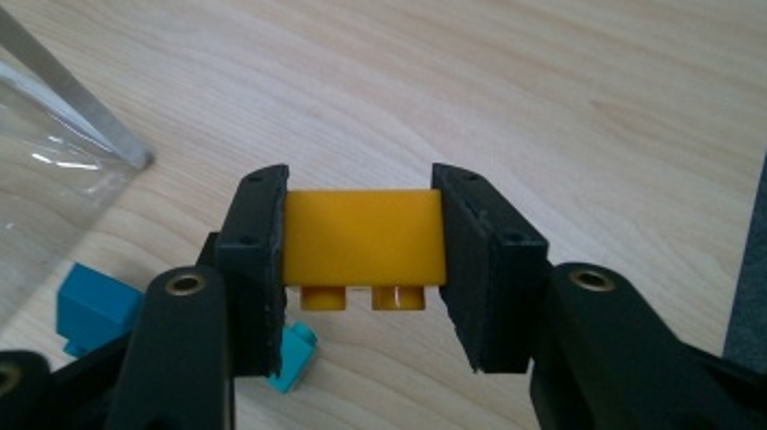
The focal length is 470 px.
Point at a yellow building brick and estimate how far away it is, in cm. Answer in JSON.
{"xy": [361, 246], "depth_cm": 9.3}
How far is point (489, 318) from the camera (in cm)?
7.6
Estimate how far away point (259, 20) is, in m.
0.273
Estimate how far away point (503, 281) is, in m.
0.074
